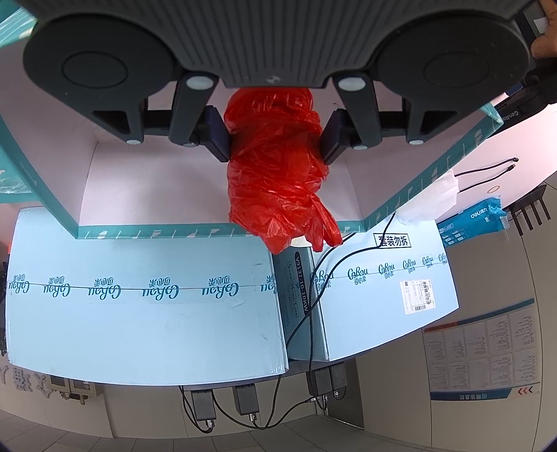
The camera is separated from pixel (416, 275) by 49.7cm.
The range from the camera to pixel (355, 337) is 37.2cm.
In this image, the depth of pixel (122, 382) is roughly 24.0cm.
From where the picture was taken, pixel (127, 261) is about 30.9cm away.
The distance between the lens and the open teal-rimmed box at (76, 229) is 17.5cm.
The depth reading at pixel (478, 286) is 142.8cm.
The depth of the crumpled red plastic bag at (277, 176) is 11.8cm.
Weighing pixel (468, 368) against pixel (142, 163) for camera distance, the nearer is pixel (142, 163).
